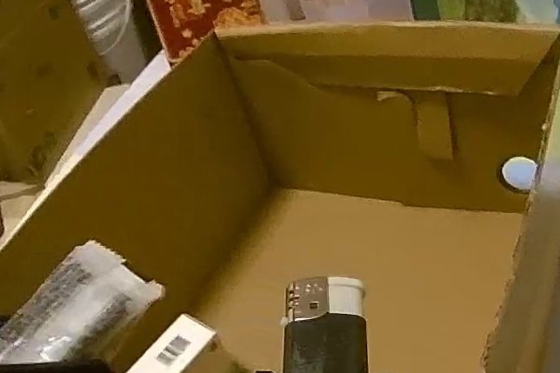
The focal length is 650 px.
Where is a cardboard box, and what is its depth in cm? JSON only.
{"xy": [290, 152], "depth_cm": 42.8}
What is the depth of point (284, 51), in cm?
36.7
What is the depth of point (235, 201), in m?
0.42
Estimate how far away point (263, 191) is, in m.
0.45
